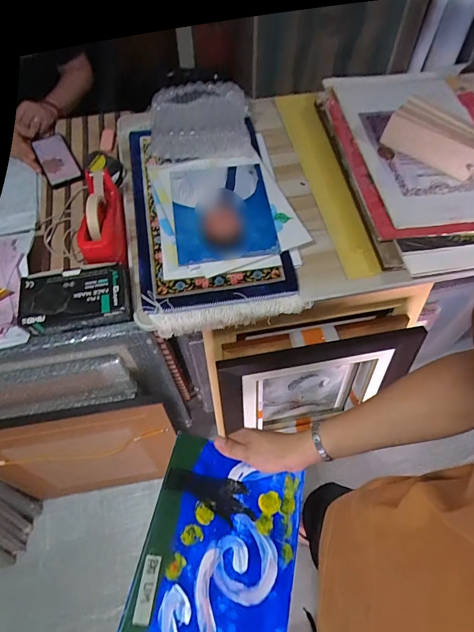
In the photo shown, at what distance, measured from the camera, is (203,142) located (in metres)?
0.811

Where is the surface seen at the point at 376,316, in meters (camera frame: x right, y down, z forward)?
(0.350, 0.001, 0.939)

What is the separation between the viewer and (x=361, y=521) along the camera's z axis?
0.465 m

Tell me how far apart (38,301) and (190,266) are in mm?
278

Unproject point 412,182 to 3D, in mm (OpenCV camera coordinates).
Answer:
(385, -293, 821)

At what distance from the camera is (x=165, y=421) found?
2.983 feet

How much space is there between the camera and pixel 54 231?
2.663 feet

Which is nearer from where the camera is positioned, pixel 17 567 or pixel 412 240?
pixel 412 240

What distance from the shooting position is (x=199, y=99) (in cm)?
86.1

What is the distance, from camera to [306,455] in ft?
1.638

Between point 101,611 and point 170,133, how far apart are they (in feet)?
4.366

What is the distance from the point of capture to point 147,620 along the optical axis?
426 mm

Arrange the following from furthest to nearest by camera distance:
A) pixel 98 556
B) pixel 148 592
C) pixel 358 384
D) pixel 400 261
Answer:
1. pixel 98 556
2. pixel 358 384
3. pixel 400 261
4. pixel 148 592

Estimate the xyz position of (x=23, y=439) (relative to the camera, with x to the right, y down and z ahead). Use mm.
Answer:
(-468, 272, 824)

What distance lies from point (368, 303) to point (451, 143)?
0.370 meters

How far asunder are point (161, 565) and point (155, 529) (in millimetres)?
40

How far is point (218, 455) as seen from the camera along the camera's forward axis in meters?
0.533

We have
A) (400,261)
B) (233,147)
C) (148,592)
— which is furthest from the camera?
(233,147)

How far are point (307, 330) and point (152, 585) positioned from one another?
0.614 metres

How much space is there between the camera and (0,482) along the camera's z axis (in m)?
1.031

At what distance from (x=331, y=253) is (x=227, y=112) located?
0.421 metres

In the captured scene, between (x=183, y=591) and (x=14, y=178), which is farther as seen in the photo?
(x=14, y=178)

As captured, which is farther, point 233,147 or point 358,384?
point 358,384
